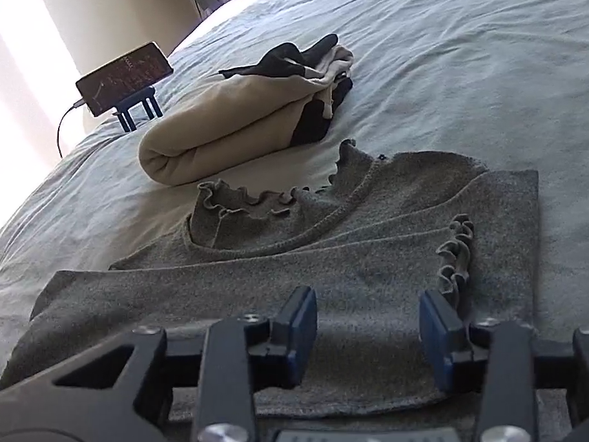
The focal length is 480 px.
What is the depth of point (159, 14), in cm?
209.6
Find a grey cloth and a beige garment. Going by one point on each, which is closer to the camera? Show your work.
Grey cloth: pixel (405, 224), depth ≈ 24.9 cm
Beige garment: pixel (236, 119), depth ≈ 38.6 cm
Comparison: 24.9 < 38.6
Closer to the camera: grey cloth
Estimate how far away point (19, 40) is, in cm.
126.2
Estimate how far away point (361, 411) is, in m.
0.146
